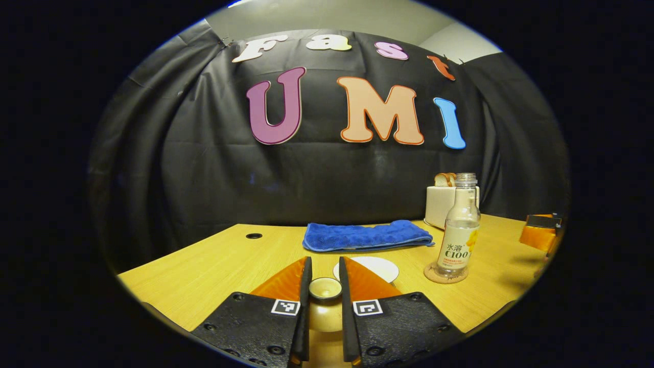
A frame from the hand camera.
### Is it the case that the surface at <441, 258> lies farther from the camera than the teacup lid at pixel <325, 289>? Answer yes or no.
Yes.

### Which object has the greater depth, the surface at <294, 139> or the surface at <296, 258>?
The surface at <294, 139>.

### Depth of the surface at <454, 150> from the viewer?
~56.5 centimeters.

